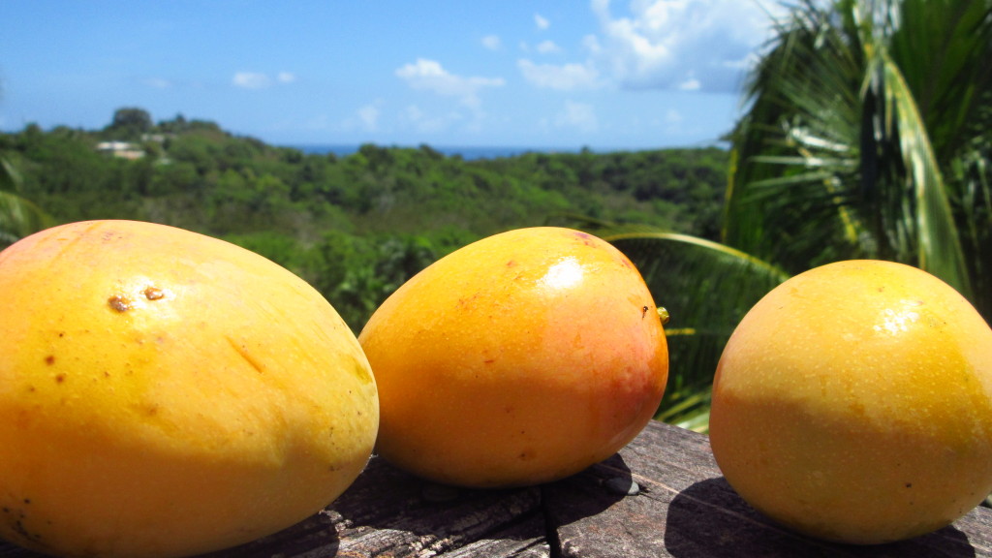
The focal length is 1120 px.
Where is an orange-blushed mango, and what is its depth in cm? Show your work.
Position in the image: (515, 358)
Edge pixels: (382, 406), (656, 311)
Size in pixels = √((656 − 382)² + (406 − 311)²) = 290 px
Physical size ≈ 9.5 cm
Depth = focal length × physical size ÷ size in pixels = 1120 × 9.5 ÷ 290 = 36.7 cm
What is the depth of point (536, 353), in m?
0.360
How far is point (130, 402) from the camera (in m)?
0.320
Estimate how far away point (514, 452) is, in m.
0.364
